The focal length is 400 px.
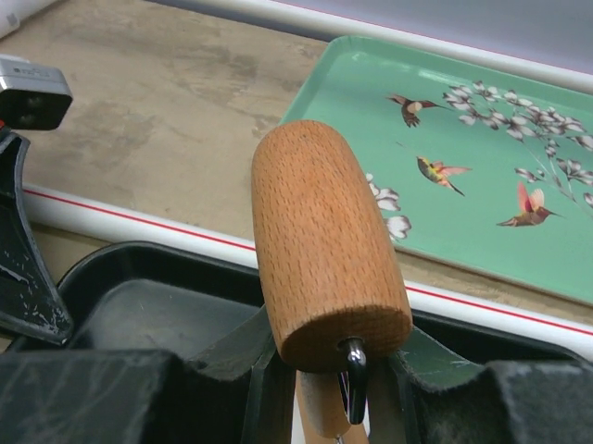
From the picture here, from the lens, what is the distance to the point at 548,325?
241 millimetres

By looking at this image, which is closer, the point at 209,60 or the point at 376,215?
the point at 376,215

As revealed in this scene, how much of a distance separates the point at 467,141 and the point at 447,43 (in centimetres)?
16.8

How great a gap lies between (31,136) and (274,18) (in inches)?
12.31

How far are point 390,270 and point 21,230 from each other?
235 millimetres

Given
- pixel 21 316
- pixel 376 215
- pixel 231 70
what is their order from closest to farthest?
pixel 376 215 < pixel 21 316 < pixel 231 70

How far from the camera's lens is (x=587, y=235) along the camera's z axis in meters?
0.32

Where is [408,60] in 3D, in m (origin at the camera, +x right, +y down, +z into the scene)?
(0.137, -0.197, 0.481)

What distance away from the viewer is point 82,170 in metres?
0.34

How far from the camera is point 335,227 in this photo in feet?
0.27

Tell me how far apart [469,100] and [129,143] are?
35.7 centimetres

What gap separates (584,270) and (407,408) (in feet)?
1.04

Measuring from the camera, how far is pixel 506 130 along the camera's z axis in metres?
0.41

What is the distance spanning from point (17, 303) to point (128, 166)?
15.4cm

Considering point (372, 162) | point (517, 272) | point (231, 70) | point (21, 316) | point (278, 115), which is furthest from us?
point (231, 70)

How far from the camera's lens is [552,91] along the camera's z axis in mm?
451

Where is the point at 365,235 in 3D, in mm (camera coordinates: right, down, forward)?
(15, 3, 84)

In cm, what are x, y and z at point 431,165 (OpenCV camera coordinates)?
(12.7, -5.3, 36.7)

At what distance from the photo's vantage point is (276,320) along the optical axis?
0.269 feet

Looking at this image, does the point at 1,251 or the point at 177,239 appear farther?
the point at 177,239

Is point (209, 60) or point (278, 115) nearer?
point (278, 115)

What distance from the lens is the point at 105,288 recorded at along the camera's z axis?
10.62 inches

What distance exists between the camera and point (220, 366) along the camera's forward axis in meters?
0.07
